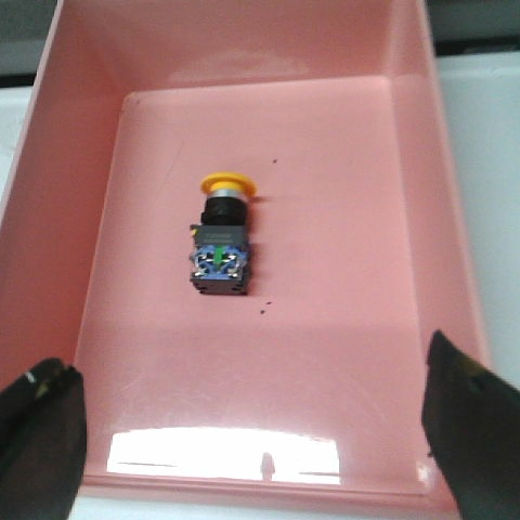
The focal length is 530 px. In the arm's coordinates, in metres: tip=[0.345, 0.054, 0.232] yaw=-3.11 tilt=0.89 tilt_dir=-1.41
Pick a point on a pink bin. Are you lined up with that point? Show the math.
Pink bin: at (226, 401)
Spot straight below the gripper: (313, 489)
Offset right in the image ≈ -0.048 m
Offset up in the image ≈ 0.049 m
Image right, in the arm's axes = (cos(yaw), sin(yaw)) = (cos(-3.11), sin(-3.11)) = (-1.000, -0.032)
Image up, in the arm's axes = (-sin(yaw), cos(yaw)) = (0.032, -1.000)
Move = offset right × image right + offset up × image up = -0.048 × (-1.000, -0.032) + 0.049 × (0.032, -1.000) = (0.050, -0.047) m
Target = tip + move = (0.345, 0.054) + (0.050, -0.047) = (0.395, 0.007) m
Distance to move = √(0.050² + (-0.047)²) = 0.069 m
Lined up (within 0.02 m)? 0.069 ≥ 0.02, so no
